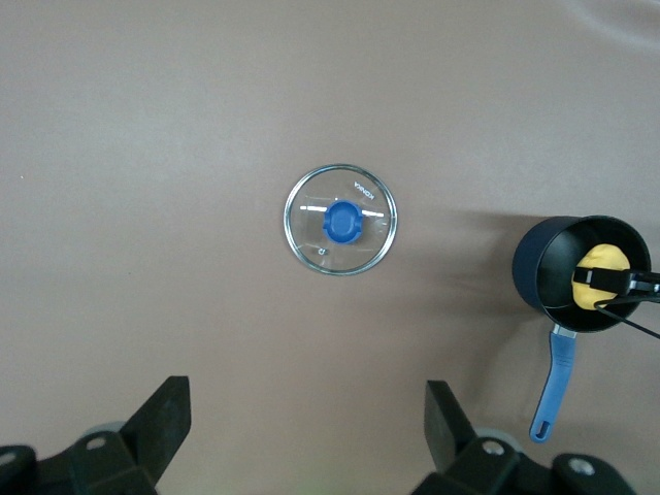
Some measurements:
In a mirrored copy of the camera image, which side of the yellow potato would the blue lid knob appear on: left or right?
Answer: right
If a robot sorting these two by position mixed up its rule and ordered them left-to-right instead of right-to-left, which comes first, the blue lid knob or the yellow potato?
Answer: the blue lid knob
